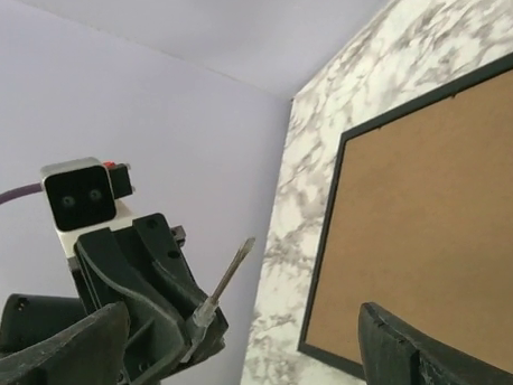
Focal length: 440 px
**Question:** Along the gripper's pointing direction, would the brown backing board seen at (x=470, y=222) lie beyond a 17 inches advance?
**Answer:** nope

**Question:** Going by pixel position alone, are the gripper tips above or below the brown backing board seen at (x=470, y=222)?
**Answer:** below

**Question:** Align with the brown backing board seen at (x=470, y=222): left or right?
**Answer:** right

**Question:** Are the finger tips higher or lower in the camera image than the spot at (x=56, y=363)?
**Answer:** higher

